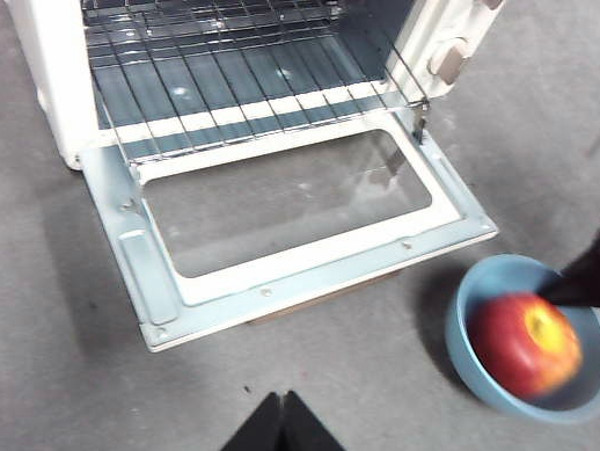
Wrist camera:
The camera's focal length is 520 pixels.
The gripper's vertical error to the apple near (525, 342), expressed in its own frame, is 9.5 cm down.
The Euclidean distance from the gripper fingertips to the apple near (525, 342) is 28.7 cm.
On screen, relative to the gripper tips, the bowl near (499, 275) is higher.
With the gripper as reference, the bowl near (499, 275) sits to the right.
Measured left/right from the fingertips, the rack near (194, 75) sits 8.1 cm left.
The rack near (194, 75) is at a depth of 47.3 cm.
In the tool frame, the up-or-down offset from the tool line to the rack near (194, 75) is 7.6 cm up.
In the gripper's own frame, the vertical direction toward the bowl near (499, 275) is down.
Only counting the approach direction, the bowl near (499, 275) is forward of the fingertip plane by 28.7 cm.
